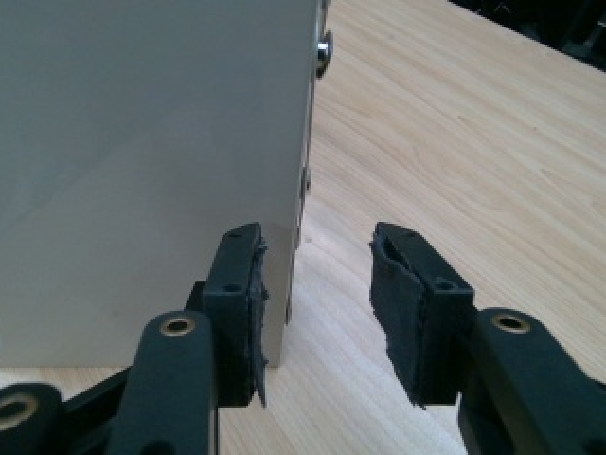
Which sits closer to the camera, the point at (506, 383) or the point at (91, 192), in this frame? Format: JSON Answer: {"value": "point at (506, 383)"}
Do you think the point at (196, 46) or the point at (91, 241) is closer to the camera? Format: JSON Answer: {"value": "point at (196, 46)"}
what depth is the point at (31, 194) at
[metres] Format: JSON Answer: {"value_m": 0.127}
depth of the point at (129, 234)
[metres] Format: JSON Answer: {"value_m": 0.141}
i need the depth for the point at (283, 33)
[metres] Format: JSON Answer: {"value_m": 0.103}
